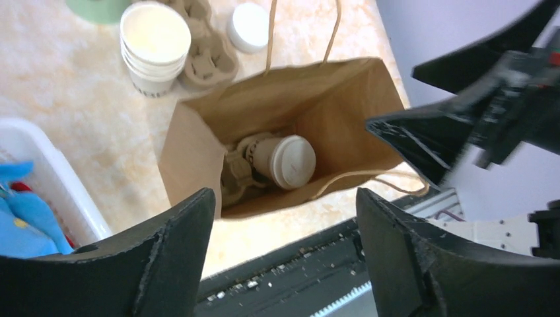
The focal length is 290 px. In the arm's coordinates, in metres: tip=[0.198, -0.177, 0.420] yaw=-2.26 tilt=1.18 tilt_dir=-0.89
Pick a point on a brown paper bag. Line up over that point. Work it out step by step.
Brown paper bag: at (314, 102)
Where the gripper would land: (187, 224)
Error right in the image ~ 0.153 m
Error up in the image ~ 0.183 m
Image right, in the arm's axes = (cos(yaw), sin(yaw)) = (cos(-2.26), sin(-2.26)) = (-0.636, -0.772)
Image up, in the arm's axes = (-sin(yaw), cos(yaw)) = (0.772, -0.636)
Move = error right * image right + error up * image up = 0.153 * (-0.636, -0.772) + 0.183 * (0.772, -0.636) = (0.044, -0.235) m
Goal = tip + move = (0.198, -0.177) + (0.044, -0.235) = (0.242, -0.412) m
Distance to move = sqrt(0.044**2 + (-0.235)**2) = 0.239 m
Lined up to begin with (within 0.02 m)? 0.239 >= 0.02, so no
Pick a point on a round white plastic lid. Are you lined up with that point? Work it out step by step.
Round white plastic lid: at (294, 160)
Where the gripper would land: (187, 224)
Error right in the image ~ 0.142 m
Error up in the image ~ 0.099 m
Image right, in the arm's axes = (cos(yaw), sin(yaw)) = (cos(-2.26), sin(-2.26)) = (-0.636, -0.772)
Image up, in the arm's axes = (-sin(yaw), cos(yaw)) = (0.772, -0.636)
Move = error right * image right + error up * image up = 0.142 * (-0.636, -0.772) + 0.099 * (0.772, -0.636) = (-0.014, -0.173) m
Goal = tip + move = (0.198, -0.177) + (-0.014, -0.173) = (0.184, -0.350) m
Distance to move = sqrt((-0.014)**2 + (-0.173)**2) = 0.174 m
Lined up (within 0.02 m)? 0.174 >= 0.02, so no
